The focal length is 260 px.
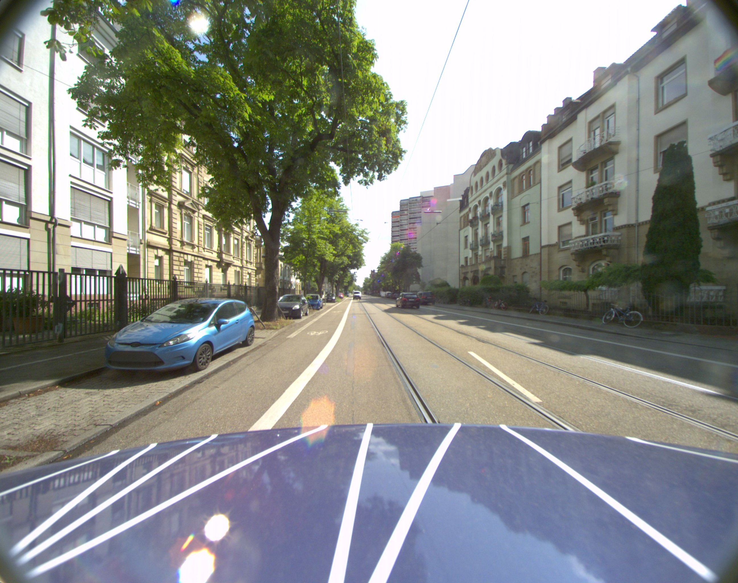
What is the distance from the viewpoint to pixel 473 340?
870cm

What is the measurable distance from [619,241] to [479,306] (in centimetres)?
1084

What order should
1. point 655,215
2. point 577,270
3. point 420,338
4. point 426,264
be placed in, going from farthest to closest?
point 426,264 → point 577,270 → point 655,215 → point 420,338

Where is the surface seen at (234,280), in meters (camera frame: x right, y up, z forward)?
(-15.69, 1.58, 29.81)

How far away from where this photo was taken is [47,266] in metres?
11.8

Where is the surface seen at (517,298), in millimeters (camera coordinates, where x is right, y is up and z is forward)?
(13892, -420, 24420)

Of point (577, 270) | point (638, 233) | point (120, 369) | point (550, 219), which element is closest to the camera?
point (120, 369)

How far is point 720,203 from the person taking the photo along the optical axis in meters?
12.4

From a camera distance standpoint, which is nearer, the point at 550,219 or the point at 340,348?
the point at 340,348

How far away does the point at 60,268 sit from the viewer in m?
12.3

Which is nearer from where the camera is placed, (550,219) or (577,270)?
(577,270)

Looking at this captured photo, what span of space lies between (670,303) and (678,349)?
404cm

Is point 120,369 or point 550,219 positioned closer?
point 120,369

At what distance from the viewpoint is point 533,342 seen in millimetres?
8451

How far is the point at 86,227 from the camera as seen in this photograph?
13706 millimetres

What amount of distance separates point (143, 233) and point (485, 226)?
36.1 metres

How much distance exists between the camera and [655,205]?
10.9 metres

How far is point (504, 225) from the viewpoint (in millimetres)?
30640

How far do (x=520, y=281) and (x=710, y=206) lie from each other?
15810 mm

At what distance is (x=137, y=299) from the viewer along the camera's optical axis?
32.0 feet

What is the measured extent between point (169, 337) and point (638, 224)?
80.1ft

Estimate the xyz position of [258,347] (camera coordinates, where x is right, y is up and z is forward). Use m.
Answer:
(-3.64, -1.71, 8.41)

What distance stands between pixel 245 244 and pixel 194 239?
1022 cm
